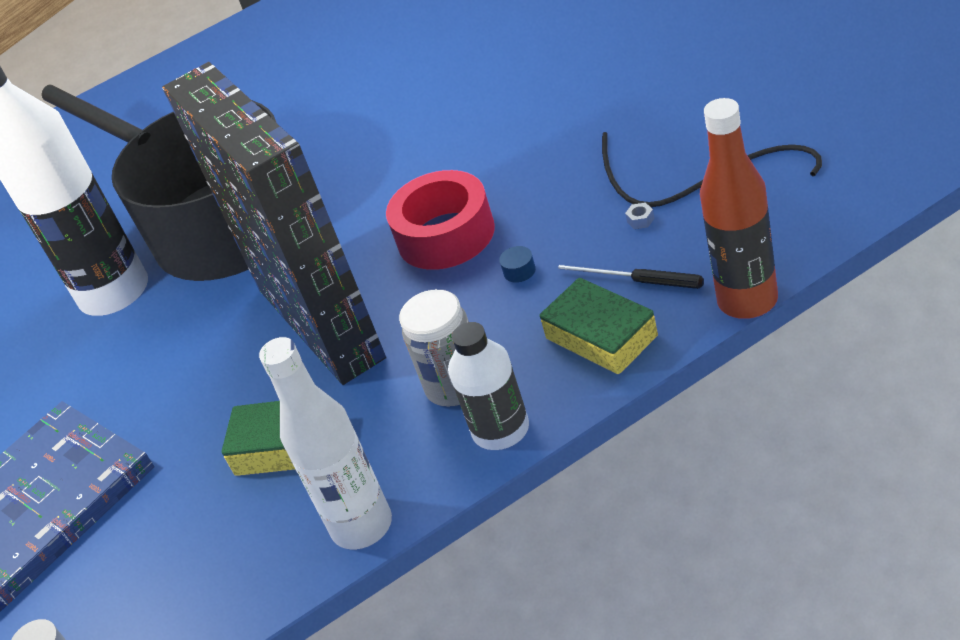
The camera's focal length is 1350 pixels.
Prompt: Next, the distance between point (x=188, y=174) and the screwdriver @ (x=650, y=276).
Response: 0.63 m

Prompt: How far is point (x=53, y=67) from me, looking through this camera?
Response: 4.01 m

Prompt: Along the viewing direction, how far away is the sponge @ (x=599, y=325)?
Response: 1.30 m

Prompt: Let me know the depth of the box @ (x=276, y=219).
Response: 1.23 m

